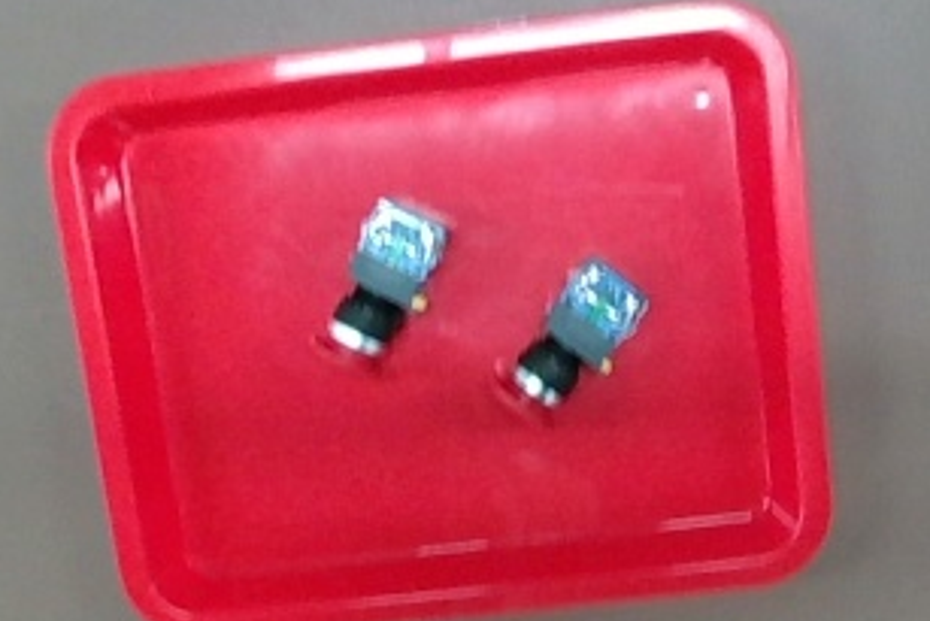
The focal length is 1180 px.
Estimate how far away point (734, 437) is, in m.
0.555
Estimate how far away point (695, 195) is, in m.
0.540
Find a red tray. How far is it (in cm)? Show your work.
Pixel: (446, 528)
Edge pixels: (83, 360), (812, 286)
Span in pixels = sqrt((812 - 83)^2 + (360 - 286)^2) = 733 px
True span: about 33.0 cm
Depth = focal length * true span / span in pixels = 1180 * 33.0 / 733 = 53.1 cm
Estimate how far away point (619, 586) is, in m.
0.538
